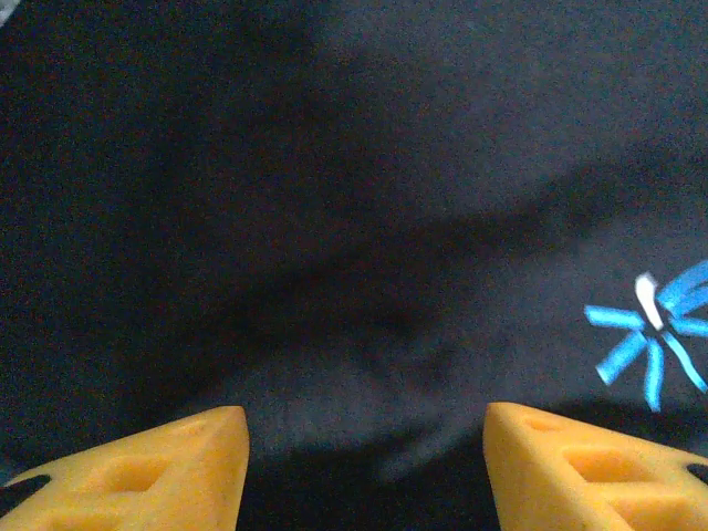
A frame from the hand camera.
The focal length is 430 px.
Relative to the camera, the starburst at <653, 342> sits at a depth of 14.3 centimeters.
Relative to the camera, the spot at pixel <638, 24> sits at a depth of 14.1 centimeters.
Relative to the camera, the spot at pixel <252, 202> sits at a depth of 11.6 centimeters.
Relative to the camera, the spot at pixel <569, 204> sits at a depth of 13.6 centimeters.
Relative to the camera, the spot at pixel <676, 117> sits at a depth of 14.5 centimeters.
Relative to the camera, the spot at pixel <292, 228> sits at a depth of 11.8 centimeters.
The spot at pixel <584, 178> lies at roughly 13.7 centimeters from the camera.
From the viewpoint of this photo, the spot at pixel <356, 110> is 12.2 centimeters away.
